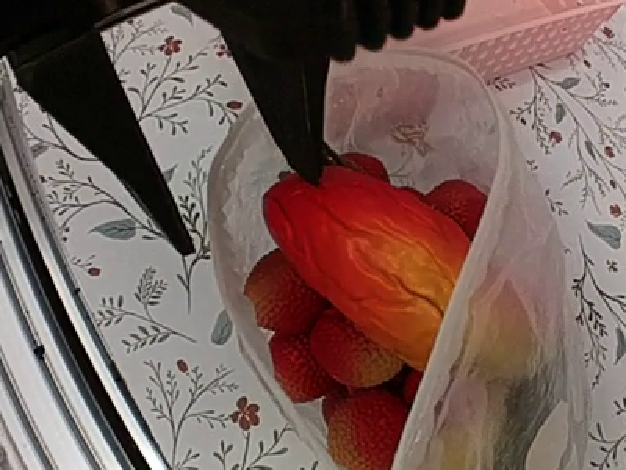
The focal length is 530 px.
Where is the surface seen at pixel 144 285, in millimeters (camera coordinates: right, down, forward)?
(-109, 32, 333)

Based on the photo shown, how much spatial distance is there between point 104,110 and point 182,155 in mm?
250

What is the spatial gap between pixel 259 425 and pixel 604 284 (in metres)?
0.27

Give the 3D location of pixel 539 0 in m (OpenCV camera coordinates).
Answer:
(0.213, -0.232, 0.454)

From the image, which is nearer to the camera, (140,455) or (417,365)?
(417,365)

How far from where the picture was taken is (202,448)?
0.982ft

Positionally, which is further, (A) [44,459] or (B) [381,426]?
(A) [44,459]

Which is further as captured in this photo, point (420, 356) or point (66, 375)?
point (66, 375)

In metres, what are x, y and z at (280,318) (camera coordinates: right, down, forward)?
(-0.013, 0.033, 0.208)

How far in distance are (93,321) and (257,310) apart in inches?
6.56

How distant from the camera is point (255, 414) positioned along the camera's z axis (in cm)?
30.9

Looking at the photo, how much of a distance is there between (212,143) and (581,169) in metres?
0.29

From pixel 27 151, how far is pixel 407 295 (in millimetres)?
330

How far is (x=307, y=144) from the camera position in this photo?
17.0 centimetres

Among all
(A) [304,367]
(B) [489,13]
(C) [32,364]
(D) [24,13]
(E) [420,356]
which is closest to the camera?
(D) [24,13]

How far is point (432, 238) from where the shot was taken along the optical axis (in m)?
0.16

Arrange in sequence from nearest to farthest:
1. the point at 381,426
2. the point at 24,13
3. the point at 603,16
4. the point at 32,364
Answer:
the point at 24,13, the point at 381,426, the point at 32,364, the point at 603,16

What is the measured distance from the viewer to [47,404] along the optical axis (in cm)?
30.0

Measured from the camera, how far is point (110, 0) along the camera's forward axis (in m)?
0.11

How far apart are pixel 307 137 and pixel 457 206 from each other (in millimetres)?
66

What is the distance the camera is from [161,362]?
1.038 ft

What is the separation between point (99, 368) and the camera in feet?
1.03

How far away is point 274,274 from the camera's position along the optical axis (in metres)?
0.20
